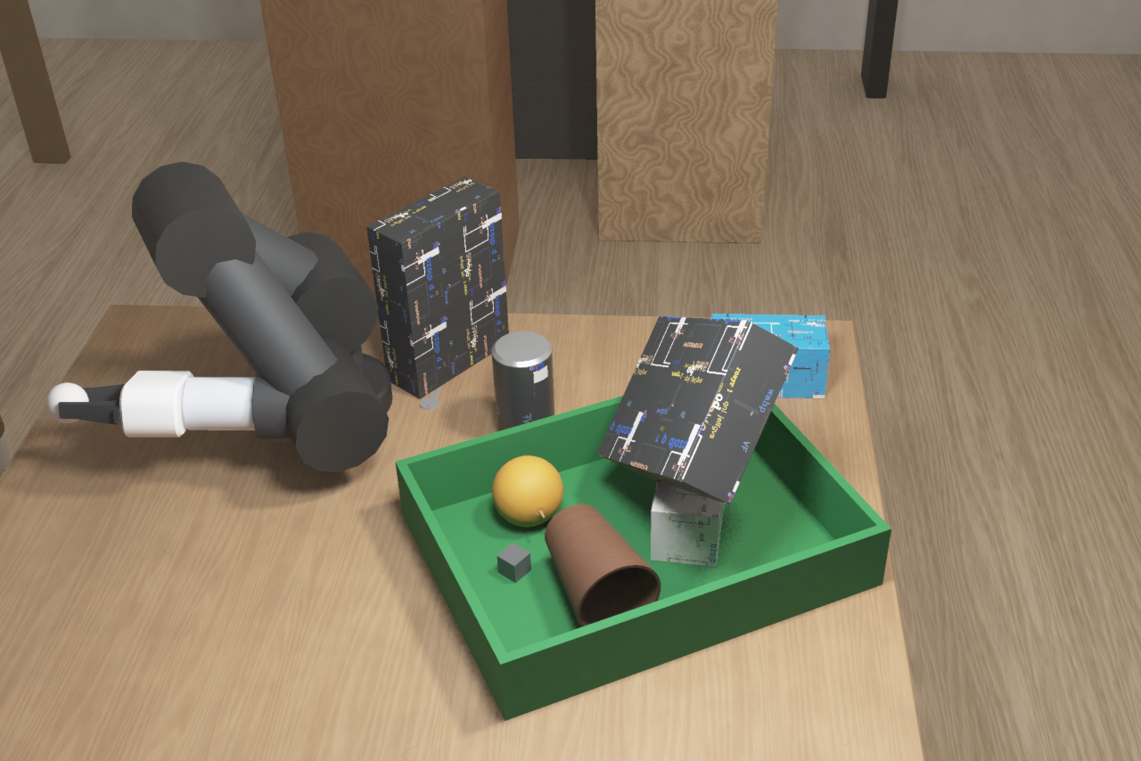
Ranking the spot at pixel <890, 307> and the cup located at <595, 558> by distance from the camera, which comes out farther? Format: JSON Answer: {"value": "spot at pixel <890, 307>"}
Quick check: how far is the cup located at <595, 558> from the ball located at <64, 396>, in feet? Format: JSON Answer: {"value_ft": 1.9}
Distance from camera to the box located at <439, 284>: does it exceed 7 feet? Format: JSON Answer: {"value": false}
